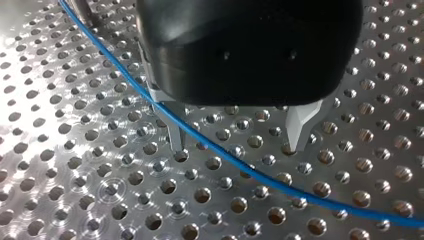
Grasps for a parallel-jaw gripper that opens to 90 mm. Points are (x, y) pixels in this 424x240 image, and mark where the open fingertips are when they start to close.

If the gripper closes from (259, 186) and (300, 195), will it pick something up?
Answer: No

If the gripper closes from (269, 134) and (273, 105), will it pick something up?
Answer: No

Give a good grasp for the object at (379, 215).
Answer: [[286, 220], [296, 172]]

